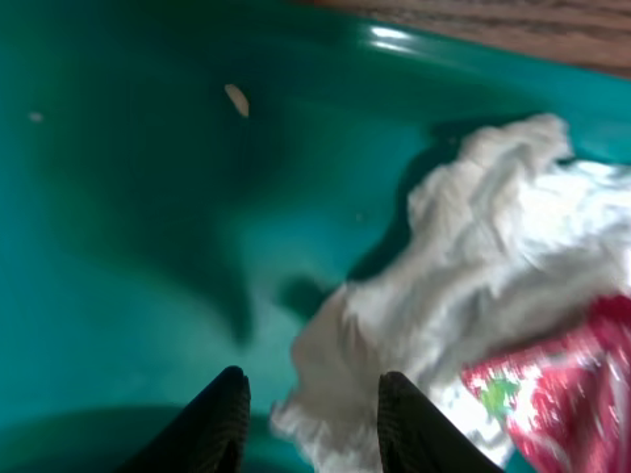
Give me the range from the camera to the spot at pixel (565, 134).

83 millimetres

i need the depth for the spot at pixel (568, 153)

84 millimetres

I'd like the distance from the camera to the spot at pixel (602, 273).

84 millimetres

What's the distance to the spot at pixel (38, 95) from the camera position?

76 millimetres

